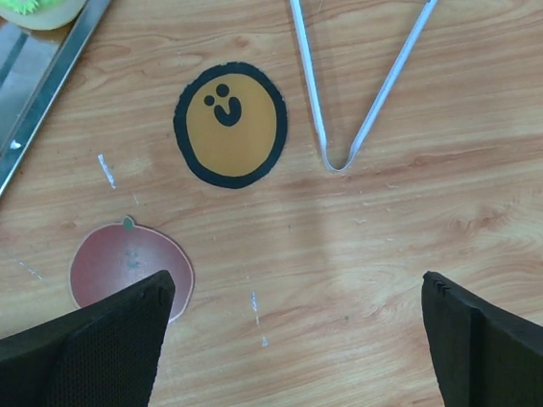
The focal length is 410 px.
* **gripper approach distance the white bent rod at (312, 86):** 19 centimeters
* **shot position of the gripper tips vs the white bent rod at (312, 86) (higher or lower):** lower
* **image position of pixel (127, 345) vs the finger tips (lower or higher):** lower
